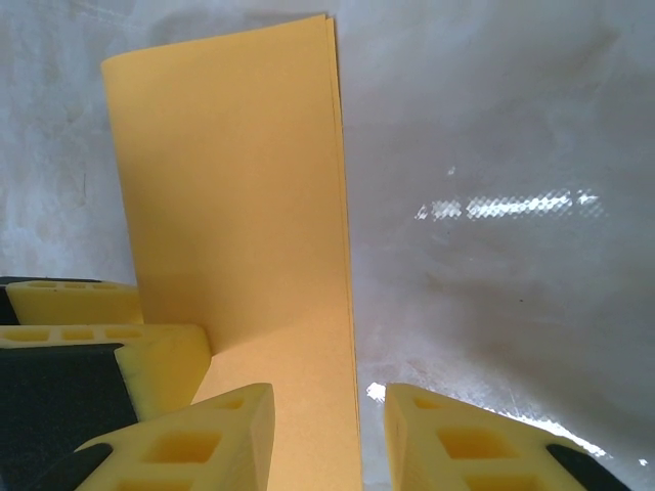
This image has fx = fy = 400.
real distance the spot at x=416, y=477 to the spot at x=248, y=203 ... 10.0 cm
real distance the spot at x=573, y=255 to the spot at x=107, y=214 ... 20.6 cm
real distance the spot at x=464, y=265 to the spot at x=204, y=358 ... 9.6 cm
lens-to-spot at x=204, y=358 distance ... 14.4 cm
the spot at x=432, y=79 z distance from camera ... 9.9 cm
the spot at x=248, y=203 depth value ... 13.8 cm
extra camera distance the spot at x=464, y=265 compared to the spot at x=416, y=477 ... 3.9 cm
